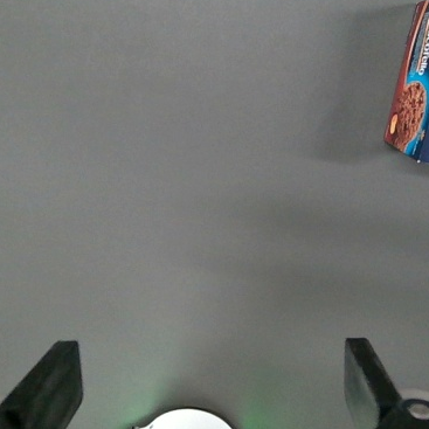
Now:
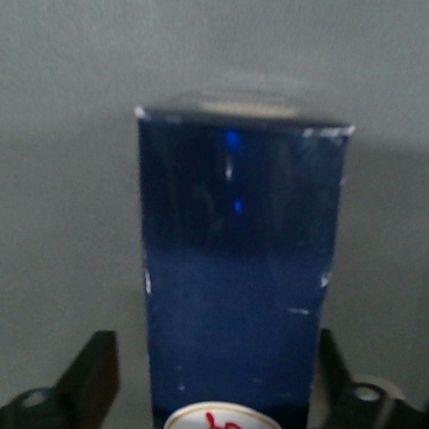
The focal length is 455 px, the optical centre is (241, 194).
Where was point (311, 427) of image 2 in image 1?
on the gripper
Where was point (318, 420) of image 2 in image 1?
on the gripper
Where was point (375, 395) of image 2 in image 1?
on the gripper
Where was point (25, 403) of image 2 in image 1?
on the gripper
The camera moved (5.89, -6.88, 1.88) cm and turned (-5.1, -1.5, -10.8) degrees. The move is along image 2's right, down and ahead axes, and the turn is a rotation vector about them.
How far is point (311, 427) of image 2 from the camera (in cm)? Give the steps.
In image 1: it moves with the camera, so can't triangulate
Depth ≈ 12.7 cm
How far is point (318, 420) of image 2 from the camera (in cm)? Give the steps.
In image 1: it moves with the camera, so can't triangulate
Depth ≈ 12.6 cm
